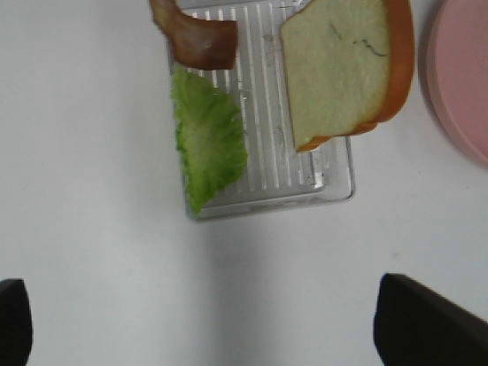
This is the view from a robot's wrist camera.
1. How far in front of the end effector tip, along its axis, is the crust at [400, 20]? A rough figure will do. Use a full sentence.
The crust at [400, 20] lies ahead of the gripper tips, along the gripper axis, by 17 centimeters.
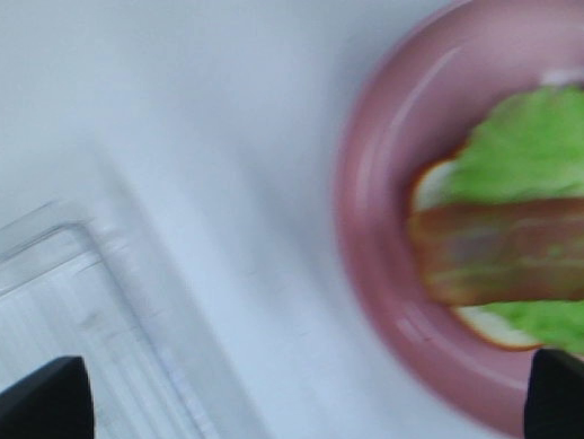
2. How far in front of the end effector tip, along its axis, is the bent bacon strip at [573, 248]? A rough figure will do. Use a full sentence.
The bent bacon strip at [573, 248] lies ahead of the gripper tips, along the gripper axis, by 11 centimeters.
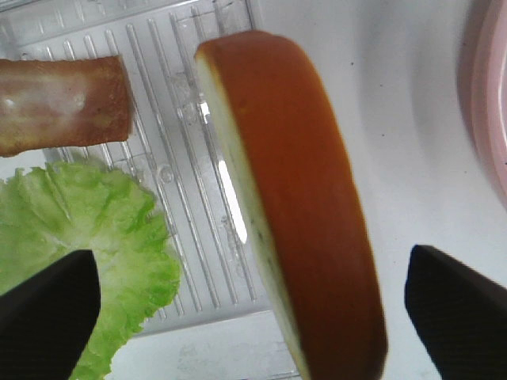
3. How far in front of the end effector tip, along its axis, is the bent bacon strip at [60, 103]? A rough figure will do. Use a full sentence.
The bent bacon strip at [60, 103] lies ahead of the gripper tips, along the gripper axis, by 10 centimeters.
